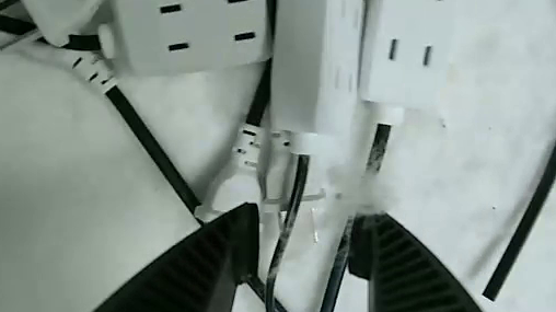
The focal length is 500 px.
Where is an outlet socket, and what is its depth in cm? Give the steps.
Position in the image: (186, 38)
Edges: (116, 37), (266, 16)
Size in pixels = √((266 − 116)² + (37 − 16)²) = 151 px
True size ≈ 4.9 cm
Depth = focal length × true size / size in pixels = 500 × 4.9 / 151 = 16.2 cm
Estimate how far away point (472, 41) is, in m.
0.188
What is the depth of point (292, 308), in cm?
20.0
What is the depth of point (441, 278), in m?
0.102
